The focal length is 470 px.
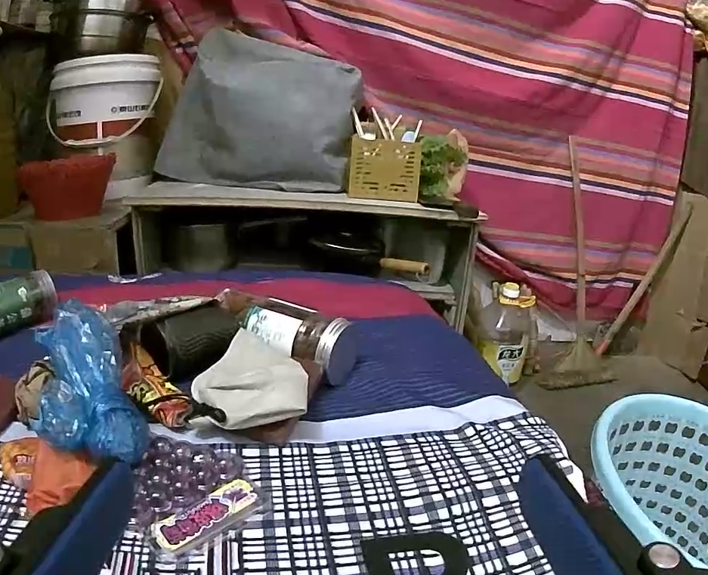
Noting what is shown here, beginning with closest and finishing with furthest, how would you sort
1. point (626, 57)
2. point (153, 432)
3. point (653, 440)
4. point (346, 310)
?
point (153, 432) → point (653, 440) → point (346, 310) → point (626, 57)

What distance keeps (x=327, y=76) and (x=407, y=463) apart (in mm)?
867

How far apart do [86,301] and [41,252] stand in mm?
408

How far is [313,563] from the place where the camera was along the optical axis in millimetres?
221

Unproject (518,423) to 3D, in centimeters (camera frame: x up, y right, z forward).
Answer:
(-10.8, 13.5, 34.9)

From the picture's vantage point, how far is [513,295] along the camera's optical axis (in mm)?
1242

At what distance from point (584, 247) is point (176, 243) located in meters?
1.291

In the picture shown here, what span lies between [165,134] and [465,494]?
1.090 metres

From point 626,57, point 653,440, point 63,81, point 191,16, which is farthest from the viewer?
point 626,57

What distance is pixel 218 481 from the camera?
0.266m

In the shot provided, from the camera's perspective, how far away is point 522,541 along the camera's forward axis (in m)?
0.239

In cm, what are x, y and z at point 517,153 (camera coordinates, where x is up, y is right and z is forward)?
(43.2, 52.2, 138.2)

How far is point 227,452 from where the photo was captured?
29.7cm

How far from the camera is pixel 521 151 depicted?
4.533 feet

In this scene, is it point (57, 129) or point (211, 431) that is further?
point (57, 129)

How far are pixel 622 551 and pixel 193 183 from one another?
3.758ft

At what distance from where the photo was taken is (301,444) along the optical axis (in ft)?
1.056

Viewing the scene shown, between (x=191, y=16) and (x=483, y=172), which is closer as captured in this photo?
(x=191, y=16)

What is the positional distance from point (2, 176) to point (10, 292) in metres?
0.687

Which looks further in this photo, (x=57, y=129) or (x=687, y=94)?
(x=687, y=94)

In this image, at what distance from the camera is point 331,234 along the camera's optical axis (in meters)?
1.056

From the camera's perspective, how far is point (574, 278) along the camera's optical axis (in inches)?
58.59

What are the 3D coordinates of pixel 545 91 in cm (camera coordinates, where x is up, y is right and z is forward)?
(62.2, 60.8, 129.1)
